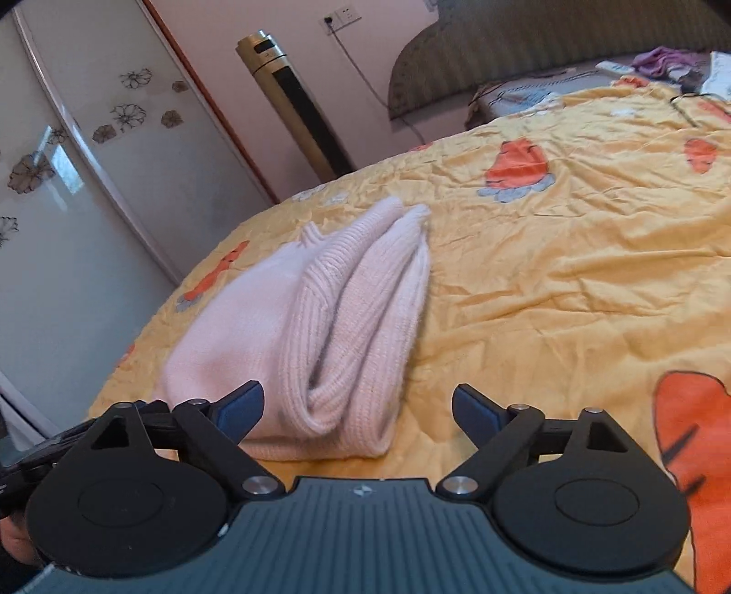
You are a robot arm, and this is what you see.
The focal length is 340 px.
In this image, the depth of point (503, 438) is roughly 2.9 inches.
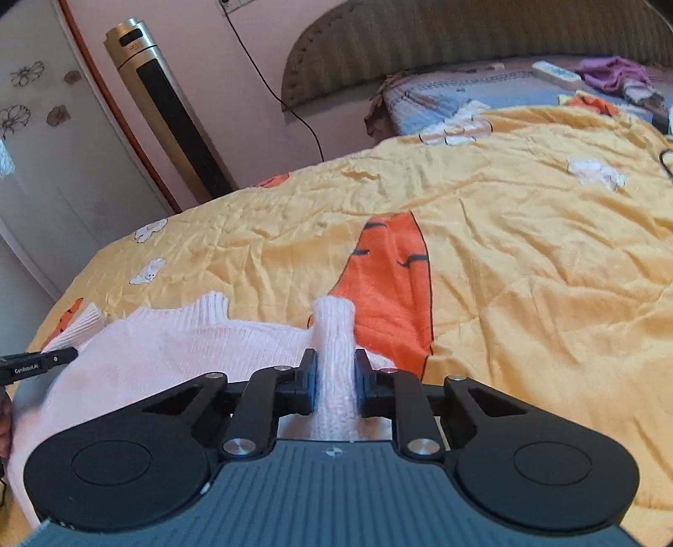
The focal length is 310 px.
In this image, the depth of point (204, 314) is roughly 9.9 inches.
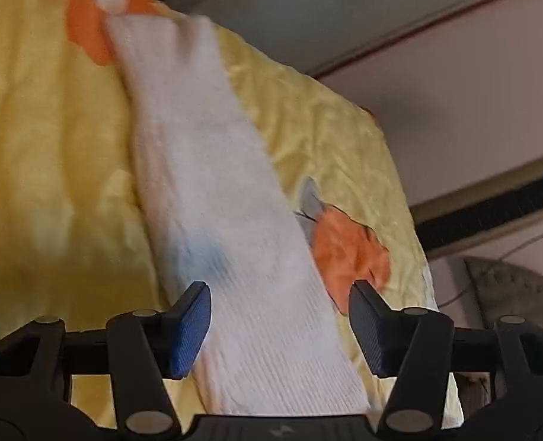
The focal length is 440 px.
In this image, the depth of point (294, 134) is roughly 11.6 inches.
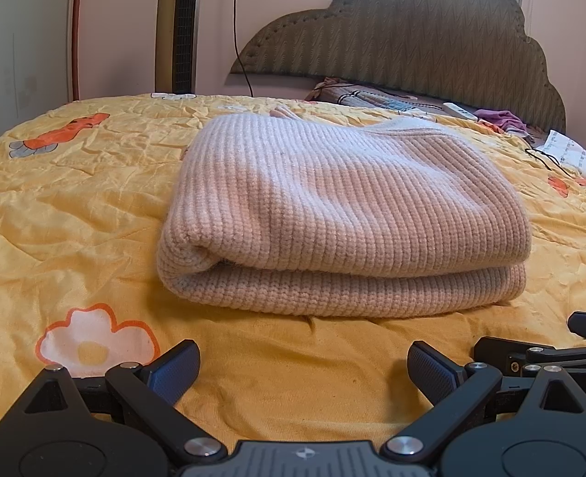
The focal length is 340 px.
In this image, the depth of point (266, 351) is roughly 6.1 inches.
